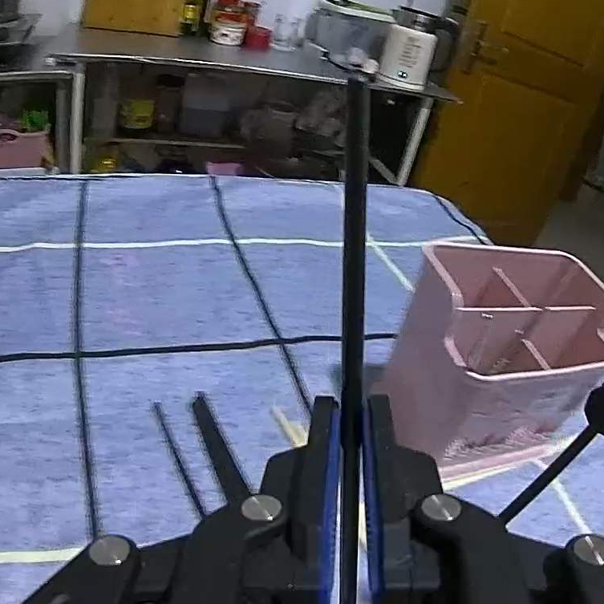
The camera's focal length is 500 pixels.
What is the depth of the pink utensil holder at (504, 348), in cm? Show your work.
True size ≈ 14.4 cm
Edge pixels: (492, 446), (506, 247)
Apparent size = sqrt((506 - 492)^2 + (446 - 247)^2) = 199 px
Distance = focal length * true size / apparent size = 500 * 14.4 / 199 = 36.2 cm
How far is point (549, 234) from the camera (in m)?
2.671
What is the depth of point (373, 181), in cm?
167.2
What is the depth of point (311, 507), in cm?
7.9
